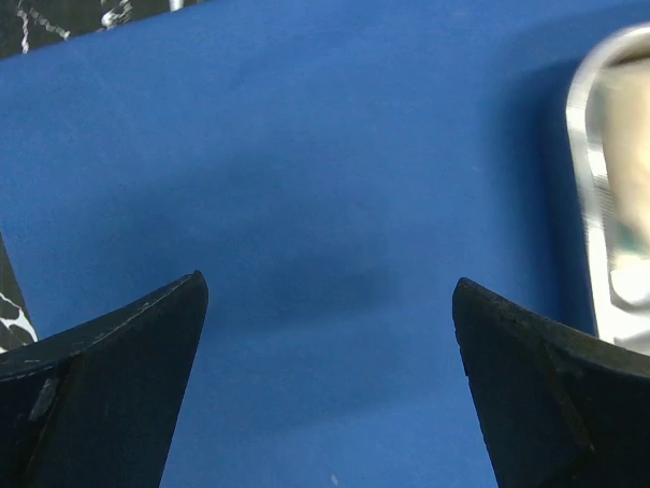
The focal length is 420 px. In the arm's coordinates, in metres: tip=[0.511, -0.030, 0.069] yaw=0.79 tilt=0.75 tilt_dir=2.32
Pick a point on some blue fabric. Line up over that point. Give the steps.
Blue fabric: pixel (312, 141)
Spot straight below the gripper: (324, 259)
Gap right in the image ≈ -0.006 m
Gap up in the image ≈ 0.054 m
Image right, in the arm's axes = (cos(yaw), sin(yaw)) = (cos(0.79), sin(0.79)) = (0.704, 0.710)
Image up, in the arm's axes = (-sin(yaw), cos(yaw)) = (-0.710, 0.704)
Move = gap right * image right + gap up * image up = -0.006 * (0.704, 0.710) + 0.054 * (-0.710, 0.704) = (-0.043, 0.034) m
Target = tip + move = (0.511, -0.030) + (-0.043, 0.034) = (0.468, 0.004) m
Length of the move = sqrt((-0.043)^2 + 0.034^2) = 0.055 m
Lined up before the move (within 0.02 m)? 0.055 >= 0.02, so no
